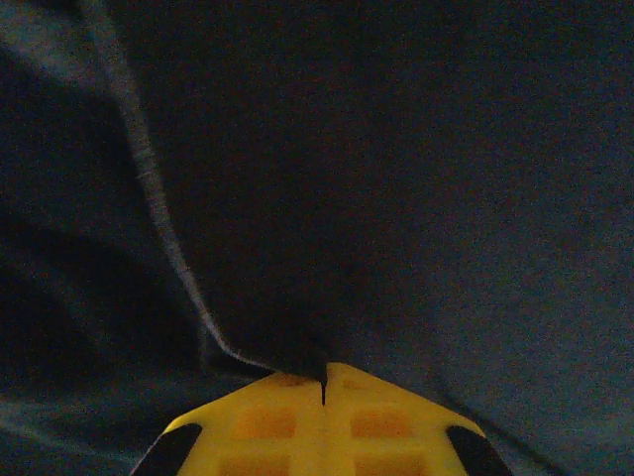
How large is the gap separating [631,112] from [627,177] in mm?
21

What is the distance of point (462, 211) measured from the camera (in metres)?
0.117

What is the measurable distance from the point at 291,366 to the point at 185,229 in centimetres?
4.5

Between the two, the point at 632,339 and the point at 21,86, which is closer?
the point at 21,86

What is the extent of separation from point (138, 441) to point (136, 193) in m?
0.080

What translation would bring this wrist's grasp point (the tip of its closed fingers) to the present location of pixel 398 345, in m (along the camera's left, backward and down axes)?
(-0.027, -0.038, 0.001)

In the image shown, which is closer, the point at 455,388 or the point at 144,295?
the point at 144,295

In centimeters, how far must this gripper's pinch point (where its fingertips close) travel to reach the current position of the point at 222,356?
3.8

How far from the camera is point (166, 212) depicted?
10.1cm

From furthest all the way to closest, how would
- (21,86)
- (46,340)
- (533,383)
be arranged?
(533,383) > (46,340) > (21,86)

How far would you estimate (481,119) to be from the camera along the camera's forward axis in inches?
4.27

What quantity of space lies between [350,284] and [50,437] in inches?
3.96

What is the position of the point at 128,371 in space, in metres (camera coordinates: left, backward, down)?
(0.055, -0.115, 0.039)

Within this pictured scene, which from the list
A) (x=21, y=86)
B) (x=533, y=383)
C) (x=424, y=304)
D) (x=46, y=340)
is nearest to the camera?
(x=21, y=86)

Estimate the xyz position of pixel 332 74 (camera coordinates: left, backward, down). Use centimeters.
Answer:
(-0.4, -9.8, -4.1)

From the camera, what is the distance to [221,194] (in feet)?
0.336

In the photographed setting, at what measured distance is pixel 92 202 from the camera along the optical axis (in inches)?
3.83

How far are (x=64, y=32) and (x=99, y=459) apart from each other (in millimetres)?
121

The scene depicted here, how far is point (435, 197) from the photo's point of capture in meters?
0.114

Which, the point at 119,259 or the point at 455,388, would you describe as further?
the point at 455,388

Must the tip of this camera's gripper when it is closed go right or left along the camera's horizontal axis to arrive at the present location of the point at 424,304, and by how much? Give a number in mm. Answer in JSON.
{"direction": "right", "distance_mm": 34}

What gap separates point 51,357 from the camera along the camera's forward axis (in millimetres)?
108

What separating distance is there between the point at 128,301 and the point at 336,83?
0.265ft

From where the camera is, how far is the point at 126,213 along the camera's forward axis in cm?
10.0

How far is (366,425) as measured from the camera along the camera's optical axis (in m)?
0.072

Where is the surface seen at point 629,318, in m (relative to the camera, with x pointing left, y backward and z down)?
(-0.124, -0.153, 0.031)

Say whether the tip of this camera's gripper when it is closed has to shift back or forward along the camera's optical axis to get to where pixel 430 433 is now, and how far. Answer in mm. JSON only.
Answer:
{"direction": "back", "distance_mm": 32}
